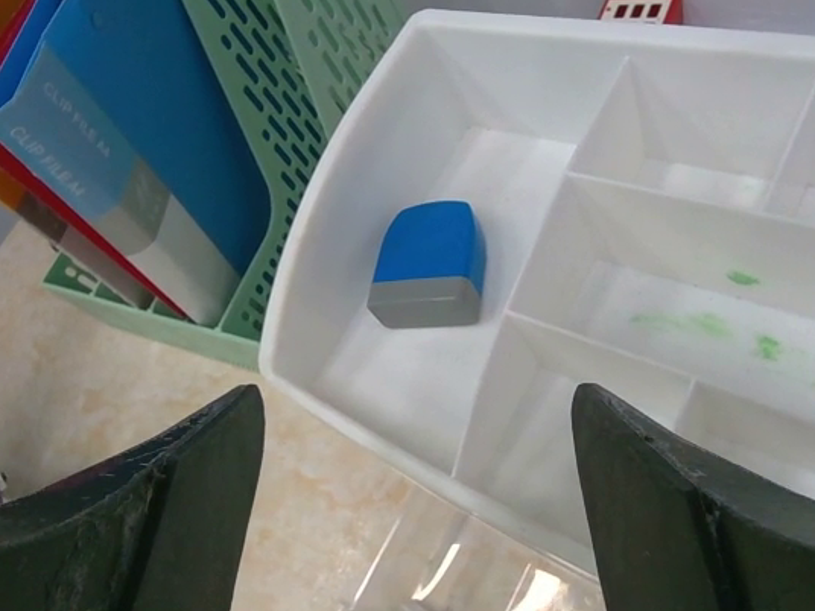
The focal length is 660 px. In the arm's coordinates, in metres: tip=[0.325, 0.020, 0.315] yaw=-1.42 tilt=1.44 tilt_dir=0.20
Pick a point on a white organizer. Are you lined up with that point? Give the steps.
White organizer: at (777, 205)
Spot straight below the gripper: (522, 509)
Error right in the image ≈ 0.097 m
Error up in the image ≈ 0.073 m
Image right, in the arm's axes = (cos(yaw), sin(yaw)) = (cos(-1.42), sin(-1.42)) = (0.150, -0.989)
Image up, in the arm's axes = (-sin(yaw), cos(yaw)) = (0.989, 0.150)
Move = error right × image right + error up × image up = 0.097 × (0.150, -0.989) + 0.073 × (0.989, 0.150) = (0.087, -0.085) m
Goal = tip + move = (0.325, 0.020) + (0.087, -0.085) = (0.412, -0.065) m
Length of the move = √(0.087² + (-0.085)²) = 0.122 m
Lined up (within 0.02 m)? 0.122 ≥ 0.02, so no
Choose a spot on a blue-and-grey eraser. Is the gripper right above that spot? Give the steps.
Blue-and-grey eraser: at (428, 277)
Spot straight below the gripper: (522, 509)
Error right in the image ≈ -0.027 m
Error up in the image ≈ 0.088 m
Image right, in the arm's axes = (cos(yaw), sin(yaw)) = (cos(-1.42), sin(-1.42)) = (0.150, -0.989)
Image up, in the arm's axes = (-sin(yaw), cos(yaw)) = (0.989, 0.150)
Move = error right × image right + error up × image up = -0.027 × (0.150, -0.989) + 0.088 × (0.989, 0.150) = (0.083, 0.040) m
Goal = tip + move = (0.325, 0.020) + (0.083, 0.040) = (0.408, 0.060) m
Length of the move = √(0.083² + 0.040²) = 0.092 m
Lined up (within 0.02 m)? 0.092 ≥ 0.02, so no
